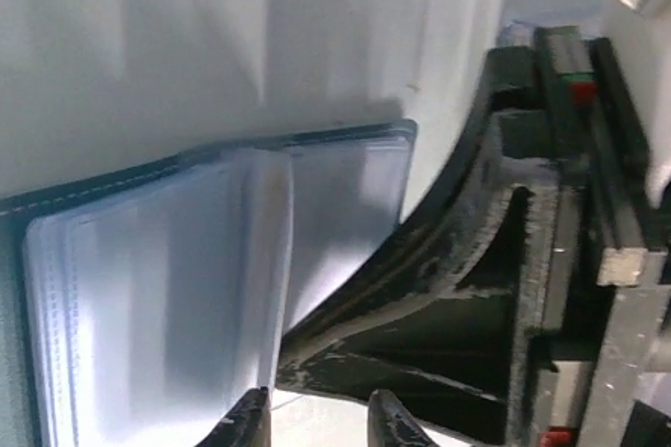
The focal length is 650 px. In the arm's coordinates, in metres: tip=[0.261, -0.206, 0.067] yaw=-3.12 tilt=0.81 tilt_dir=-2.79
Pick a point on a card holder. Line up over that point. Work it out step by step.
Card holder: pixel (135, 278)
Where the gripper would land: (179, 302)
Error right in the image ≈ -0.012 m
Error up in the image ≈ 0.013 m
Image right, in the arm's axes = (cos(yaw), sin(yaw)) = (cos(-3.12), sin(-3.12)) = (-1.000, -0.022)
Image up, in the arm's axes = (-sin(yaw), cos(yaw)) = (0.022, -1.000)
Move = error right * image right + error up * image up = -0.012 * (-1.000, -0.022) + 0.013 * (0.022, -1.000) = (0.012, -0.013) m
Target = tip + move = (0.261, -0.206) + (0.012, -0.013) = (0.273, -0.219) m
Length of the move = sqrt(0.012^2 + (-0.013)^2) = 0.018 m
Lined up before the move (within 0.02 m)? 0.018 < 0.02, so yes
